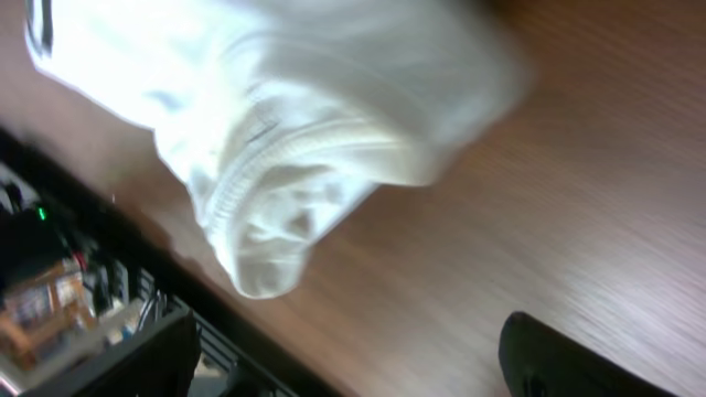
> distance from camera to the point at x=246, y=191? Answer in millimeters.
165
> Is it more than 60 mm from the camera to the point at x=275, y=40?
yes
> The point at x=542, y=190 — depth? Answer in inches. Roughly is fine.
6
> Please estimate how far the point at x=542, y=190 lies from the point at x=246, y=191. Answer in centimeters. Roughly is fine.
13
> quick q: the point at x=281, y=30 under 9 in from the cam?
yes
